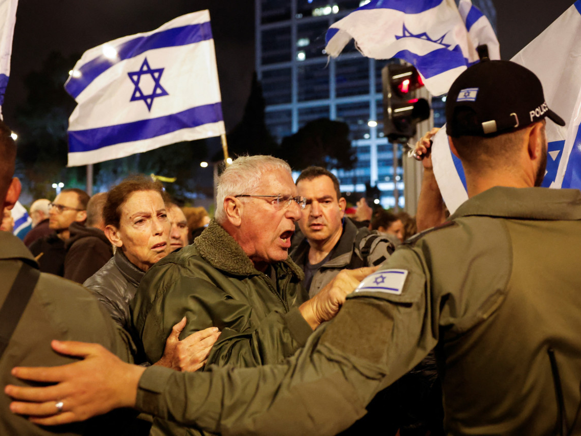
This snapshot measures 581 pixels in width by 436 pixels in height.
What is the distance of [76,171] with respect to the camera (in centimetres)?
3801

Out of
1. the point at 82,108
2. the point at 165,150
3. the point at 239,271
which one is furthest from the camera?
the point at 165,150

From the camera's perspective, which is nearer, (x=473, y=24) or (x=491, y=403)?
(x=491, y=403)

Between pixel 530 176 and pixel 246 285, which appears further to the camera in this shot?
pixel 246 285

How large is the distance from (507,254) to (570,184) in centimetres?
204

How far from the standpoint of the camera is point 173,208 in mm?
5466

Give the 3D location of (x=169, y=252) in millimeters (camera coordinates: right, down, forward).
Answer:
(-981, 278, 4026)

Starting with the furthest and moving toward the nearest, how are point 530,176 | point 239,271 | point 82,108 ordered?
1. point 82,108
2. point 239,271
3. point 530,176

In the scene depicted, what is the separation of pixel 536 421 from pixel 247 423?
0.86 m

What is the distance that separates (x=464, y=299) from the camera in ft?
4.77

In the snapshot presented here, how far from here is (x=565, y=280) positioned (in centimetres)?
147

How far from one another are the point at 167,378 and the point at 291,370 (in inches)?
14.5

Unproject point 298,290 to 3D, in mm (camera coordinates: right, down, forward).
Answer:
(50, 434, 2978)

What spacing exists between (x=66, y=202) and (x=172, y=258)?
12.9 ft

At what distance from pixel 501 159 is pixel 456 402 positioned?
827 millimetres

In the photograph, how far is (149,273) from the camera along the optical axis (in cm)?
262

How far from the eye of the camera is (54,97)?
34228mm

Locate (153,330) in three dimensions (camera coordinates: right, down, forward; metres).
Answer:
(-0.68, 0.56, 2.45)

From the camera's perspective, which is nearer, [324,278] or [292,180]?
[292,180]

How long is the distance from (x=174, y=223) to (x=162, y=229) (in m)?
1.92

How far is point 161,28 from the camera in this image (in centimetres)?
644

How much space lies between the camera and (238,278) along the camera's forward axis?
8.69ft

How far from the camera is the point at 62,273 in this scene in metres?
5.84
